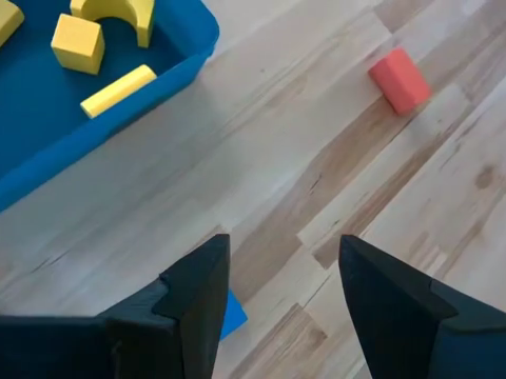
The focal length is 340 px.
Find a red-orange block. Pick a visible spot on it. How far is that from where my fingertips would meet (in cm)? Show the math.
Where the fingertips would meet: at (291, 252), depth ≈ 11.0 cm
Red-orange block: at (396, 75), depth ≈ 35.0 cm
Ahead = object depth - fingertip depth = 35.0 - 11.0 = 24.0 cm
Right of the fingertips ≈ 13.1 cm
Down from the fingertips ≈ -14.0 cm
Distance = √(ahead² + right² + down²) = √(24.0² + 13.1² + (-14.0)²) = 30.7 cm
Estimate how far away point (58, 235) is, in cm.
26.7
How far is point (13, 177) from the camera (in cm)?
21.5
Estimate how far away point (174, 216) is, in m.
0.29
